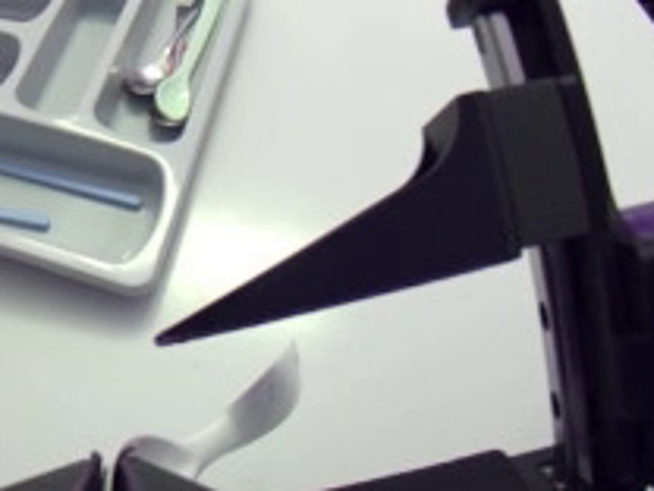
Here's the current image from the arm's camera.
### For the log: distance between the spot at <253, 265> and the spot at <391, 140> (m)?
It comes to 0.138 m.

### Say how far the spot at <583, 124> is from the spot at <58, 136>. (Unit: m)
About 0.340 m apart.

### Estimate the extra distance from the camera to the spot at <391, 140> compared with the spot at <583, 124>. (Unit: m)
I'd say 0.350 m.

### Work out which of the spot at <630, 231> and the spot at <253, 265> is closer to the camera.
It's the spot at <630, 231>.

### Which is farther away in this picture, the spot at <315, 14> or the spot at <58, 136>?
My answer is the spot at <315, 14>.

